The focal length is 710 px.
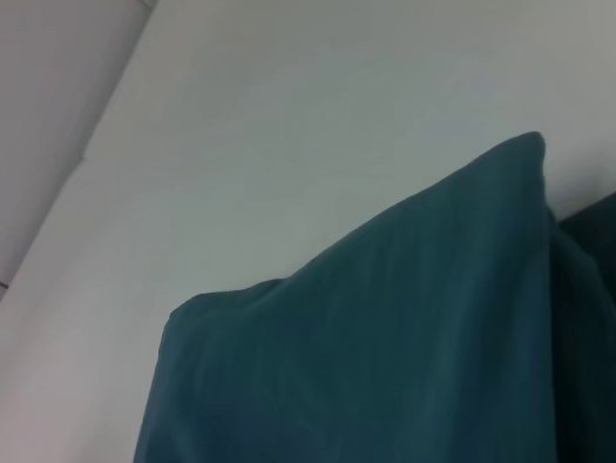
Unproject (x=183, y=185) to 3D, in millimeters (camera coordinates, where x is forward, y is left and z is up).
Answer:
(575, 100, 37)

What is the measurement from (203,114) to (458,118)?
303 mm

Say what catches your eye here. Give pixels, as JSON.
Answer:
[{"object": "shirt", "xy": [390, 381]}]

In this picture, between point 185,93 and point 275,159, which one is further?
point 185,93

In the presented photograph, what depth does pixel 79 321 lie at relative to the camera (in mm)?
587

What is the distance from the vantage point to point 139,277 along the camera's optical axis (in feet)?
1.796

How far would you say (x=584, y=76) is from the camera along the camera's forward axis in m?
0.323

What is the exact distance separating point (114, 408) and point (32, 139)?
426 mm

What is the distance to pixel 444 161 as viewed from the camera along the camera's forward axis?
14.24 inches

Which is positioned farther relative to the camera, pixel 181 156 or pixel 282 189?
pixel 181 156

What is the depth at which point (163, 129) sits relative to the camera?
668 millimetres

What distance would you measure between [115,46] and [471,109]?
0.609 metres

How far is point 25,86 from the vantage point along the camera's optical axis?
79.4 cm

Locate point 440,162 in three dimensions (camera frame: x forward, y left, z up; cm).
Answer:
(36.3, -6.8, 3.5)

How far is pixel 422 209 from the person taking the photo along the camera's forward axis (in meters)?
0.279

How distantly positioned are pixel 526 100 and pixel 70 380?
38.8 centimetres

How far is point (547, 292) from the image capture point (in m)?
0.231

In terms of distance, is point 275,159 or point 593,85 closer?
point 593,85
